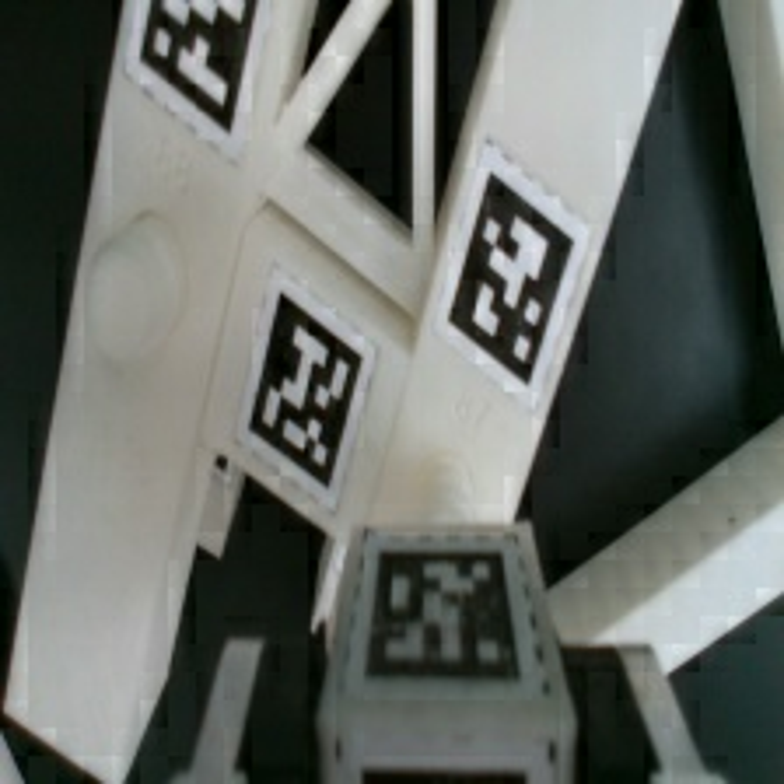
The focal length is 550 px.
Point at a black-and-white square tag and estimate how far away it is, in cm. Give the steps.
Location: (306, 393)
Edges: (254, 378), (362, 404)
Apparent size = √((362 - 254)² + (404 - 378)²) = 111 px
Real size ≈ 2.6 cm
Depth = focal length · real size / apparent size = 550 · 2.6 / 111 = 12.9 cm
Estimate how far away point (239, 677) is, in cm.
7.6
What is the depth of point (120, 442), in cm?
13.3
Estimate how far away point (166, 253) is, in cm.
12.1
